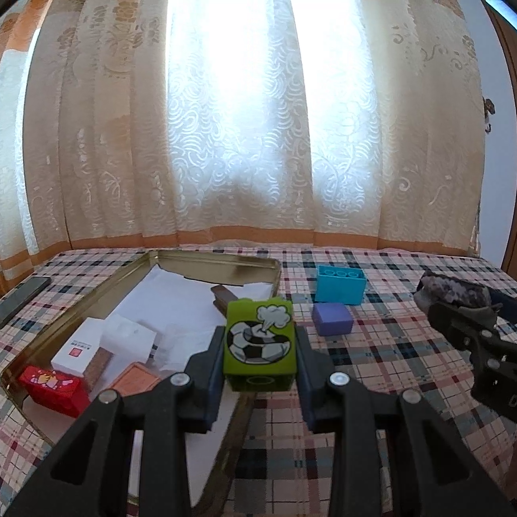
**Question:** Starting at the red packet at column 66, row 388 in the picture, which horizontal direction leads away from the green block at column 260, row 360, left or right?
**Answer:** left

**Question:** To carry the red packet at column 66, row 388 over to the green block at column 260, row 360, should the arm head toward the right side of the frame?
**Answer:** yes

